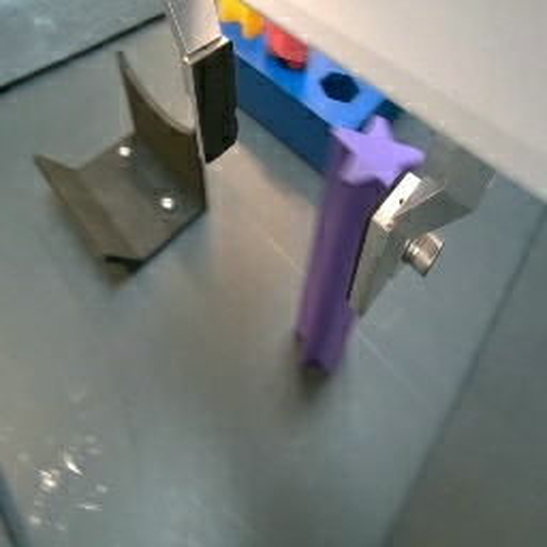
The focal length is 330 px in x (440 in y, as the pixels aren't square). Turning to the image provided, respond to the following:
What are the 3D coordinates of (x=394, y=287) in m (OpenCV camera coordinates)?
(0.117, 0.010, 0.306)

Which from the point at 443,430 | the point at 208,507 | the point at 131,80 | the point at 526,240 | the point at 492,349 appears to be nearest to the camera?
the point at 208,507

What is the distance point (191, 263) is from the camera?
1.002 feet

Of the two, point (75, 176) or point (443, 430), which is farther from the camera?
point (75, 176)

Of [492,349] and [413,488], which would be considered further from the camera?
[492,349]

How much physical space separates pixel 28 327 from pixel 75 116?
0.684 ft

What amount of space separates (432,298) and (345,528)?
0.560 ft

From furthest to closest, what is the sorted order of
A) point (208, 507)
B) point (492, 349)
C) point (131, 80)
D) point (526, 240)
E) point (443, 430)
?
point (526, 240), point (131, 80), point (492, 349), point (443, 430), point (208, 507)

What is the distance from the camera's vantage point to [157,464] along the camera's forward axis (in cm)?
23.1

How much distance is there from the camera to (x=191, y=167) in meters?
0.306

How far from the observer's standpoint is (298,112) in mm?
348

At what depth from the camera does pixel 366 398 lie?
10.24 inches

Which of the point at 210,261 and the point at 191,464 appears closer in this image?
the point at 191,464

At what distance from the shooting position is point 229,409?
251 mm

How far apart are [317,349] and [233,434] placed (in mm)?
77

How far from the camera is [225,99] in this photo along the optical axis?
16.2cm

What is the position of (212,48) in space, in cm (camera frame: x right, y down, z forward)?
(-2.5, -7.6, 14.9)

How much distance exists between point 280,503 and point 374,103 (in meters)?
0.293

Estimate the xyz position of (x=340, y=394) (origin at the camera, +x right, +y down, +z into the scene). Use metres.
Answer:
(0.057, 0.071, 0.261)

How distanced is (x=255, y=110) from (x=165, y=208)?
14.6 cm

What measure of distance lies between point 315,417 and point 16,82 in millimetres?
455

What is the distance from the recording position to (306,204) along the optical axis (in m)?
0.345

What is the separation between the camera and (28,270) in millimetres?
294
